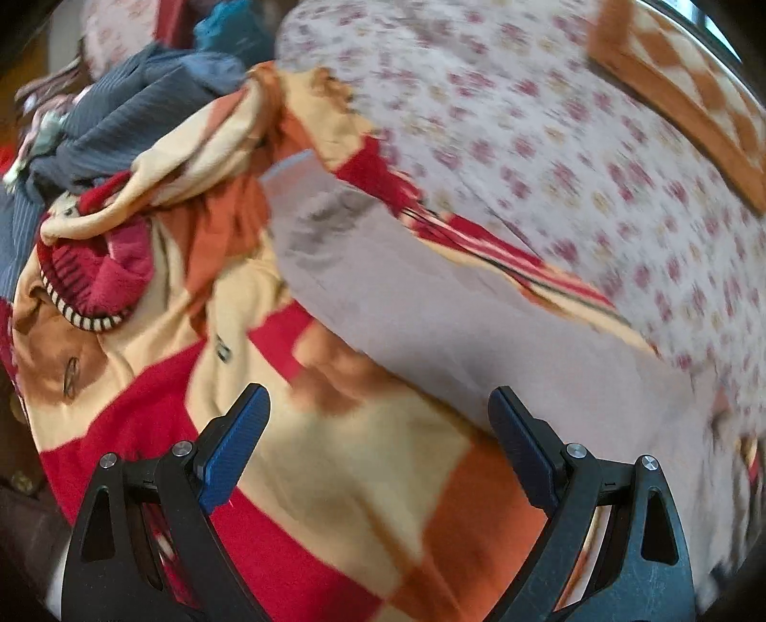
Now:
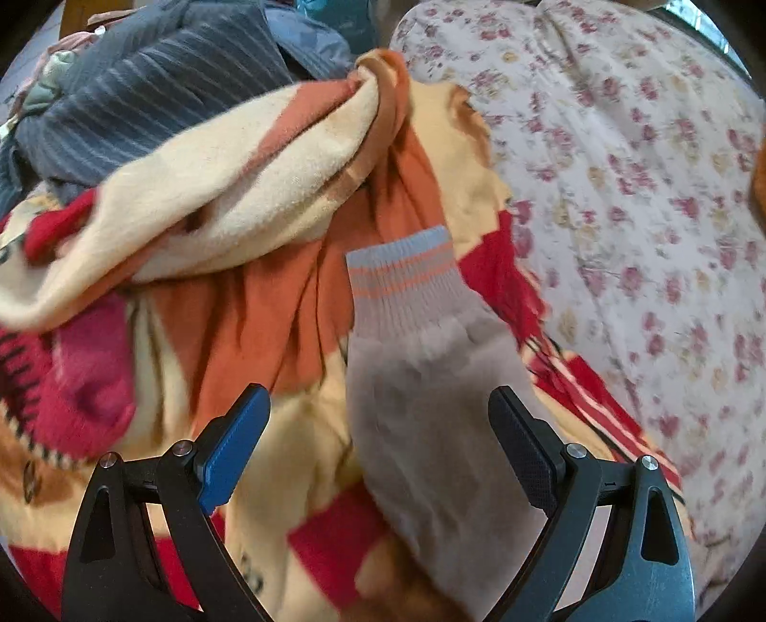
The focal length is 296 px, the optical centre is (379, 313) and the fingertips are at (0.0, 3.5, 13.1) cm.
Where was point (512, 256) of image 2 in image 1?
[384, 165]
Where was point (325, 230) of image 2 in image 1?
[245, 168]
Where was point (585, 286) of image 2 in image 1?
[446, 167]
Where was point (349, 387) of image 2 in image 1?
[276, 248]
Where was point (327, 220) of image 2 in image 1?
[244, 162]
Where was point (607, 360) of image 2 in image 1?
[484, 213]
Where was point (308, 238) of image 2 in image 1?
[236, 173]
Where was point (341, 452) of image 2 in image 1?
[277, 286]
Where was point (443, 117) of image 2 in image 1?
[308, 92]
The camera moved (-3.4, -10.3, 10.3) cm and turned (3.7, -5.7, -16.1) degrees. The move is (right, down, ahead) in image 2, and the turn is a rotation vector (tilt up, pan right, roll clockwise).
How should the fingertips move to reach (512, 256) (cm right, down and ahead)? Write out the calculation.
In image 1: (384, 165)
Lens distortion: too large to triangulate
Depth by eye ≈ 25.3 cm
Right of the camera ≈ 12.4 cm
Down from the camera ≈ -5.4 cm
Offset = (right, down, depth) − fingertips = (12.4, -5.4, 25.3) − (0.0, 3.5, 13.1) = (12.4, -8.9, 12.2) cm
Between the fingers? no
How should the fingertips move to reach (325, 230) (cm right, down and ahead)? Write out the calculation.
In image 1: (245, 168)
Lens distortion: too large to triangulate
Depth by eye ≈ 14.5 cm
Right of the camera = (x − centre x) × depth ÷ focal length = (325 − 379) × 14.5 ÷ 296 = -2.6 cm
Down from the camera = (y − centre y) × depth ÷ focal length = (230 − 313) × 14.5 ÷ 296 = -4.1 cm
Offset = (right, down, depth) − fingertips = (-2.6, -4.1, 14.5) − (0.0, 3.5, 13.1) = (-2.6, -7.6, 1.4) cm
Between the fingers? no
